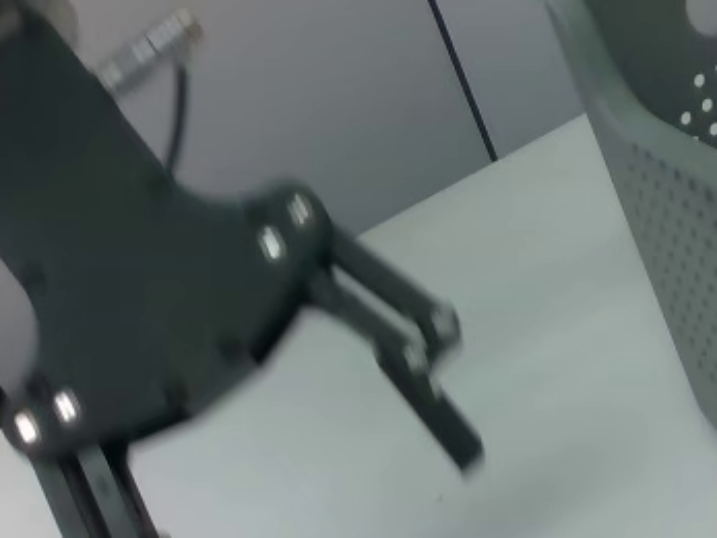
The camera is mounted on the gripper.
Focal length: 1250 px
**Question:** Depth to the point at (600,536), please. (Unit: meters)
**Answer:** 0.462 m.

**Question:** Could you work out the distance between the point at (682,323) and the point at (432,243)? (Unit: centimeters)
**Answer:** 31.3 cm.

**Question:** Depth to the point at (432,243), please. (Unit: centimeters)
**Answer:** 73.8 cm.

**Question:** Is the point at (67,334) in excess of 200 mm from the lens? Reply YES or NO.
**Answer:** YES.

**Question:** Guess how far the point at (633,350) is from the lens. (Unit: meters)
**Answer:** 0.556 m.

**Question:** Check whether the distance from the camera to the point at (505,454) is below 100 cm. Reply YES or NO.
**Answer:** YES.

